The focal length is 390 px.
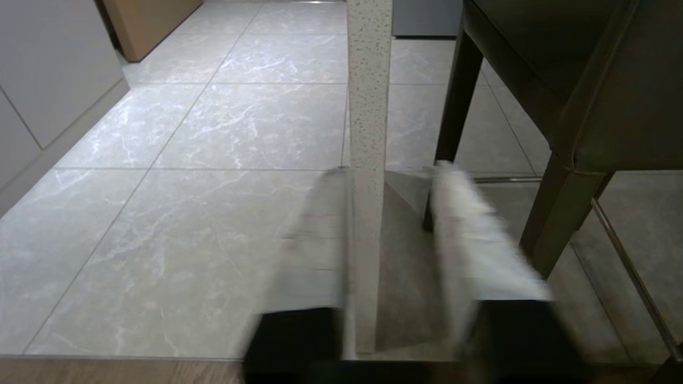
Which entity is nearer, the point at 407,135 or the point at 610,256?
the point at 610,256

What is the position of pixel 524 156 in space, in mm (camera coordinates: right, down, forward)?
(599, -116, 1228)

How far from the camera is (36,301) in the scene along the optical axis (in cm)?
86.0

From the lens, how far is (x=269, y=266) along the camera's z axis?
0.923m

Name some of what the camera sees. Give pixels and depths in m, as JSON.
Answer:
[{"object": "floor", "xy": [214, 158], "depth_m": 1.252}]

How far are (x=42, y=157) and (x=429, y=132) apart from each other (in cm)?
123.2

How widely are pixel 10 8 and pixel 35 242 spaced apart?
25.97 inches

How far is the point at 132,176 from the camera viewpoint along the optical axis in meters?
1.186

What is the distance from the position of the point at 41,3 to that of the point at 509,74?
139.3 cm

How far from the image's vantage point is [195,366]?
0.743m

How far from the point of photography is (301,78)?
5.531 feet

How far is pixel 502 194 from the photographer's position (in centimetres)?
109.0

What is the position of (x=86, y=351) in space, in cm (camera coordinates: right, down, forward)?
(-50.6, 31.7, 77.0)

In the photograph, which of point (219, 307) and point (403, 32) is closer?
point (219, 307)

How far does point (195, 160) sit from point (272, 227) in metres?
0.418

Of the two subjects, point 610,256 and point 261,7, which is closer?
point 610,256

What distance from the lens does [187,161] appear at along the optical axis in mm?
1242

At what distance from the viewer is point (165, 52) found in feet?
6.327
